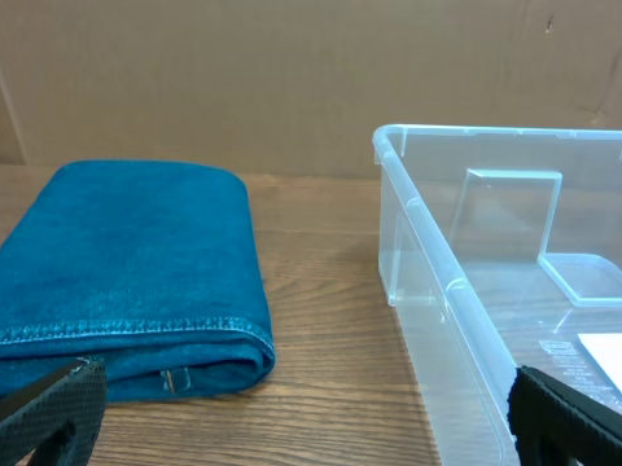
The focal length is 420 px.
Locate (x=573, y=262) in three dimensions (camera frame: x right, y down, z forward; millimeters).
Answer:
(270, 30, 433)

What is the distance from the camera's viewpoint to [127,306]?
273 millimetres

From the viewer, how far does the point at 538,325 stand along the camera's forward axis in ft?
1.15

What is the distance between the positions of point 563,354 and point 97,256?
367mm

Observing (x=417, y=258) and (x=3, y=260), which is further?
(x=3, y=260)

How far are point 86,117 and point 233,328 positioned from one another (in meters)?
0.48

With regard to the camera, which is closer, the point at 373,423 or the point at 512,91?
the point at 373,423

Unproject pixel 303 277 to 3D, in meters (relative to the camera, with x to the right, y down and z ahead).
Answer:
(-0.007, 0.043, 0.406)

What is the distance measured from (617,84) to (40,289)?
2.280 feet

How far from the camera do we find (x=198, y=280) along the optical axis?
12.00 inches

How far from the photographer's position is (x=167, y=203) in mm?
400

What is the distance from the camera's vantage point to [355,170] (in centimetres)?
62.1

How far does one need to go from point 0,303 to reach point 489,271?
407 millimetres

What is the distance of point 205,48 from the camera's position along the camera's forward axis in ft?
1.78

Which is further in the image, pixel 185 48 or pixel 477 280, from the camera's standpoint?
pixel 185 48

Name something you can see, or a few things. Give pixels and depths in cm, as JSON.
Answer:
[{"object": "folded blue denim cloth", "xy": [125, 277], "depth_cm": 30.0}]

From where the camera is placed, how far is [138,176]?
1.492 ft

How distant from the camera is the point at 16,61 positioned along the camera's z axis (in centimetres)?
55.5
